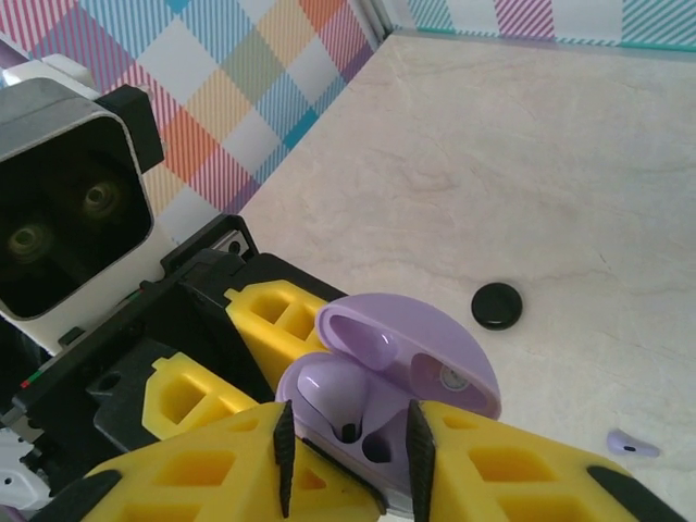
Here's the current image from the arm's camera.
[request] For a 3 inches opening, is the black round disc at (x=496, y=303) narrow enough? (Y/N)
[reply] Y
[request] check: width of the lid at (x=397, y=336) < 0.4 inches? (Y/N)
[reply] N
[request] distance from the earbud at (x=334, y=386) to the black round disc at (x=496, y=303)? No need to be exact.
[reply] 14 inches
[request] What distance separates the earbud at (x=334, y=386) from the camera? No need to be exact.
[reply] 4 inches
[request] Is the black round disc at (x=496, y=303) farther from the camera than the lid at (x=397, y=336), or is it the other way around?
[reply] the black round disc
